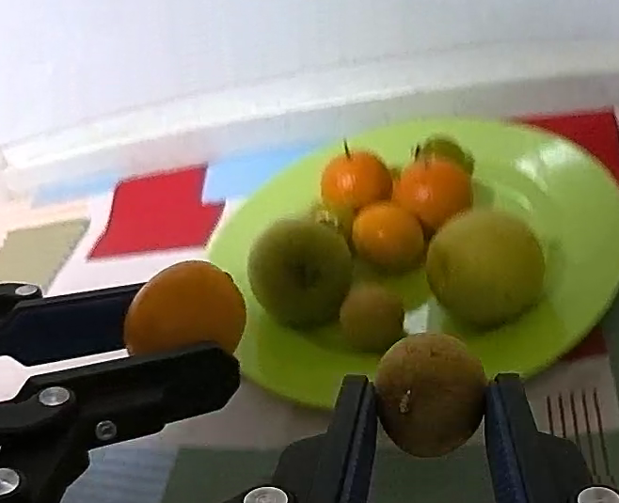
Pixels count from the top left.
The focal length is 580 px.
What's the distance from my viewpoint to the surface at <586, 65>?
12.9 inches.
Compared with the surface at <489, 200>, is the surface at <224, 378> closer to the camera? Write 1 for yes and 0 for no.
1
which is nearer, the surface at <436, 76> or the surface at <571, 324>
The surface at <571, 324>.
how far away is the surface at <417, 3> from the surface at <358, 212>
5.7 inches.
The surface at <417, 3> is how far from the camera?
13.4 inches.
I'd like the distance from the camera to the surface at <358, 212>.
12.5 inches.
